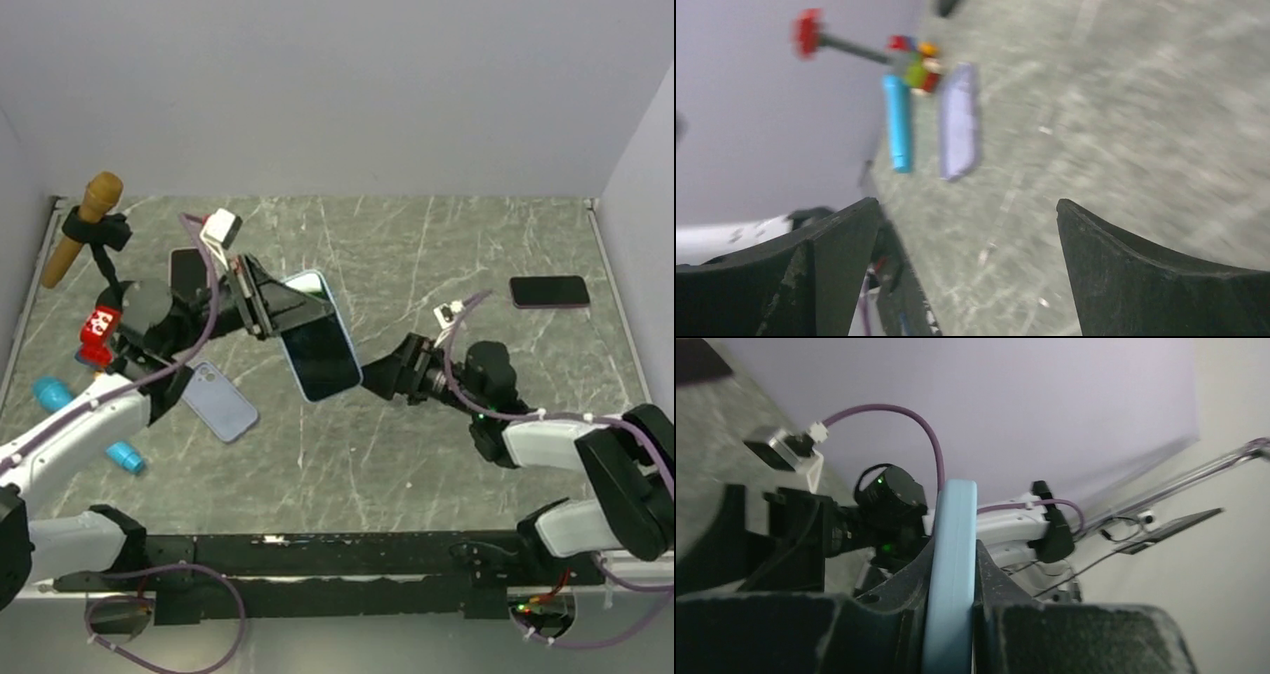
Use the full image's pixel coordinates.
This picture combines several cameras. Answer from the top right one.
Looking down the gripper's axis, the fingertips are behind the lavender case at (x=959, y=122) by 22.0cm.
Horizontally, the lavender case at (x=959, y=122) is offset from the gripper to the left.
